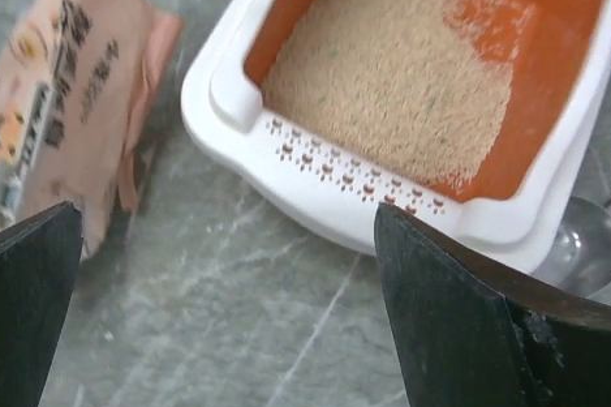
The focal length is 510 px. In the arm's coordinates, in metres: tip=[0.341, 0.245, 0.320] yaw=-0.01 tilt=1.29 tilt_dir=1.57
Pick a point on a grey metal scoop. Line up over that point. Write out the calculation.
Grey metal scoop: pixel (593, 232)
Where the gripper would land: (247, 319)
Offset right in the image ≈ 0.300 m
Offset up in the image ≈ 0.072 m
Image right, in the arm's axes = (cos(yaw), sin(yaw)) = (cos(-0.01), sin(-0.01)) = (1.000, -0.010)
Image up, in the arm's axes = (-sin(yaw), cos(yaw)) = (0.010, 1.000)
Move = offset right × image right + offset up × image up = 0.300 × (1.000, -0.010) + 0.072 × (0.010, 1.000) = (0.301, 0.069) m
Goal = tip + move = (0.341, 0.245) + (0.301, 0.069) = (0.642, 0.314) m
Distance to move = √(0.301² + 0.069²) = 0.309 m
Lined up already (within 0.02 m)? 0.309 ≥ 0.02, so no
